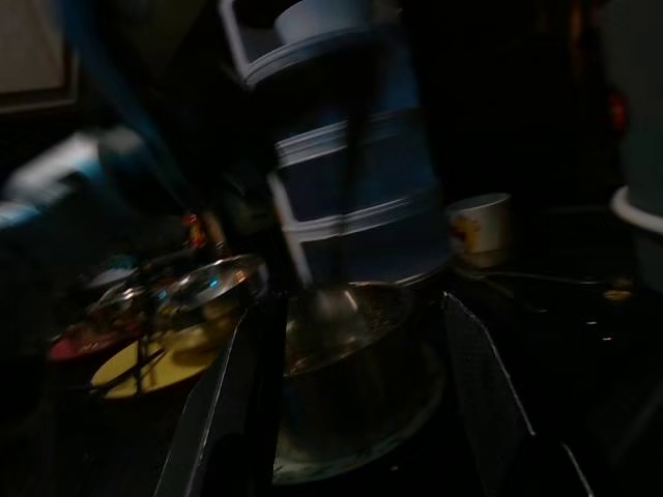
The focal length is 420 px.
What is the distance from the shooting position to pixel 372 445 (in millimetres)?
247

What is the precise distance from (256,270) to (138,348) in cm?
19.1

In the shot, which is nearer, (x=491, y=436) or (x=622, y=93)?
(x=491, y=436)

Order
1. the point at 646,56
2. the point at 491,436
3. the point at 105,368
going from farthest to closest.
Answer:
1. the point at 105,368
2. the point at 646,56
3. the point at 491,436

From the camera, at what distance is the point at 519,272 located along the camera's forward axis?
468mm

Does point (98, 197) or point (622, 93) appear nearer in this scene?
point (98, 197)

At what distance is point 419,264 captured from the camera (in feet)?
1.70

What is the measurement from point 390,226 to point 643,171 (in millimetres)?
254

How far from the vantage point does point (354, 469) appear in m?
0.24

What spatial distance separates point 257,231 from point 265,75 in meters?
0.38

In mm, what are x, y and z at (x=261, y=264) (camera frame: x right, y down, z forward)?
(-88, 38, 522)

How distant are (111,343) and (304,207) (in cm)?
35.7

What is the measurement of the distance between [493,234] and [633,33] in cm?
25.3

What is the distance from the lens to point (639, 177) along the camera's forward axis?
0.32m

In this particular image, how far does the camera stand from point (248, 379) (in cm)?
7.3

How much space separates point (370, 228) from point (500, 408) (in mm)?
434

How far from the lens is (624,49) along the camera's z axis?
1.005ft

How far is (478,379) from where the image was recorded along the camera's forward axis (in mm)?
85

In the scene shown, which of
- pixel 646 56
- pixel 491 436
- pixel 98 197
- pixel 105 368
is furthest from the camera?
pixel 105 368

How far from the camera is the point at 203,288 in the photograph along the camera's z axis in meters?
0.53

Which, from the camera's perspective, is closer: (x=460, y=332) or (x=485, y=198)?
(x=460, y=332)

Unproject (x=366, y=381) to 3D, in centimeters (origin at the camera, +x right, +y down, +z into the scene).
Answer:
(2.0, 8.9, 25.0)

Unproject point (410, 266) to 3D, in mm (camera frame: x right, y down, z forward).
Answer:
(97, 40, 517)
